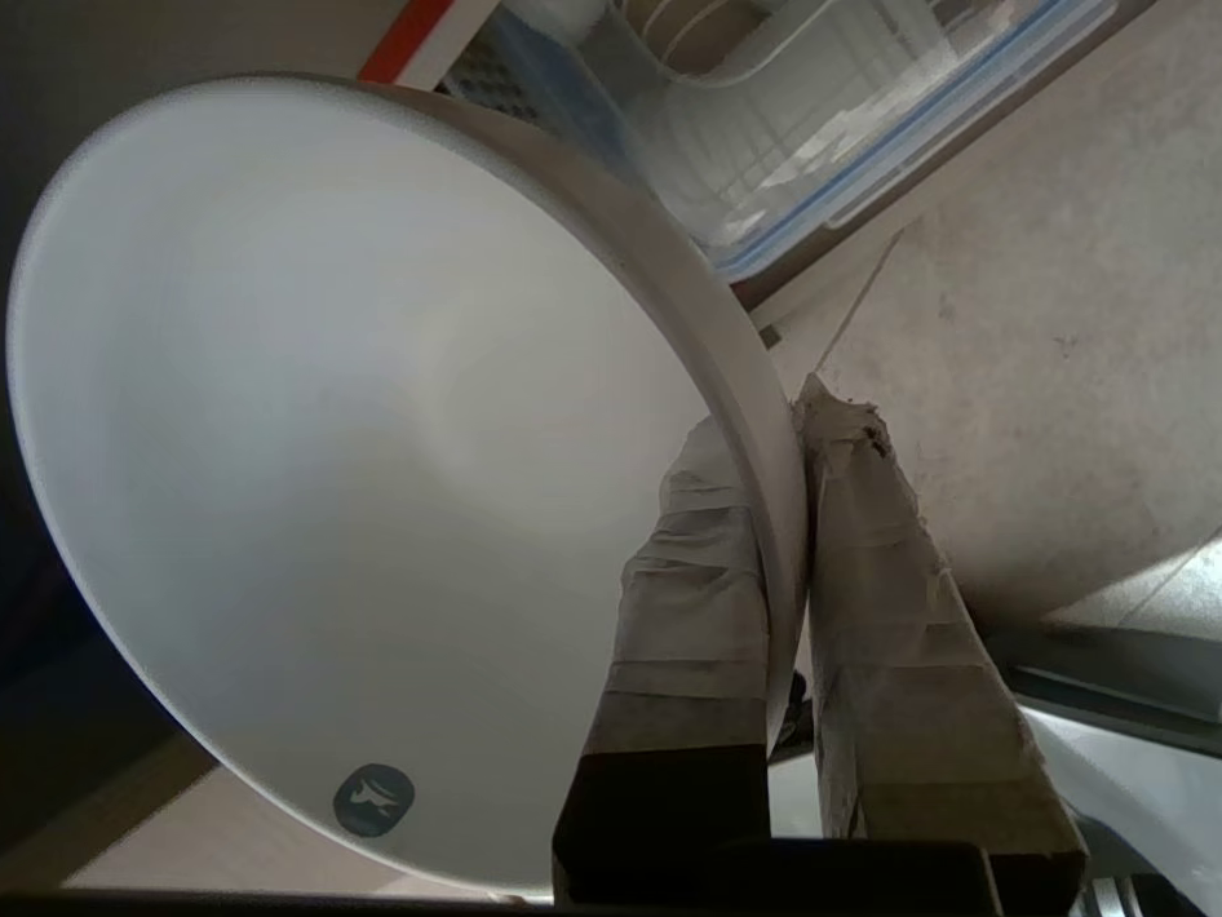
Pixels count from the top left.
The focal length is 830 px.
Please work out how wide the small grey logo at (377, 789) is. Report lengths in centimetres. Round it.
1 cm
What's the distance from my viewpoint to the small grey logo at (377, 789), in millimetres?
128 mm
